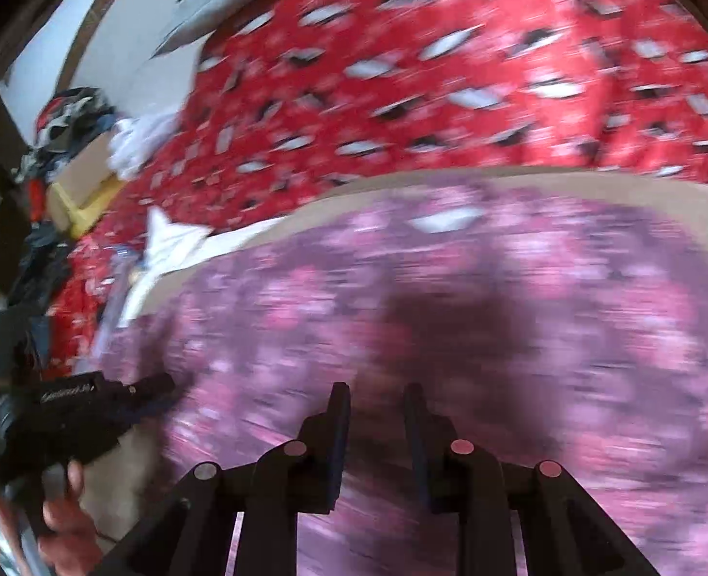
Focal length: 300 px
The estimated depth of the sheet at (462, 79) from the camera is 22 cm.
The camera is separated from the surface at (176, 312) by 28 cm.
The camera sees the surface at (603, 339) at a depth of 11 cm.
